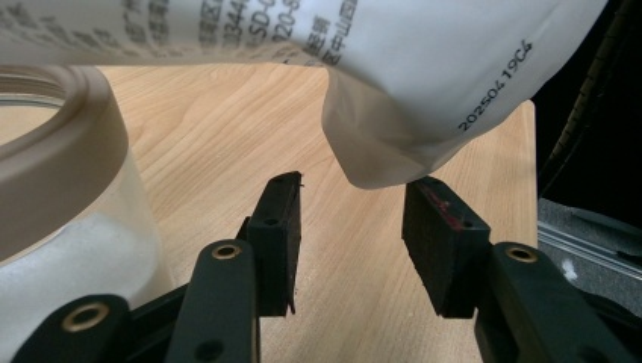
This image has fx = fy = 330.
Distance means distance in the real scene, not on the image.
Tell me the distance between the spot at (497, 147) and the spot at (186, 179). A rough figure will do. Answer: 9 inches
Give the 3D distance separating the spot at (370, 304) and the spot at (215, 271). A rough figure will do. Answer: 4 inches
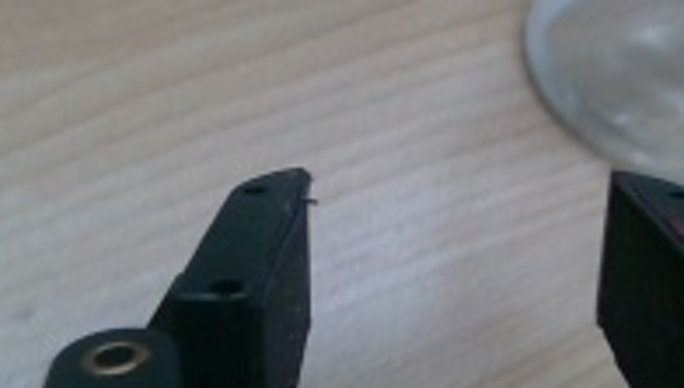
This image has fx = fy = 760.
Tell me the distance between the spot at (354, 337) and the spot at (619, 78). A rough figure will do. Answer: 4 inches
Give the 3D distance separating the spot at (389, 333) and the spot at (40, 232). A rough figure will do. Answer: 3 inches
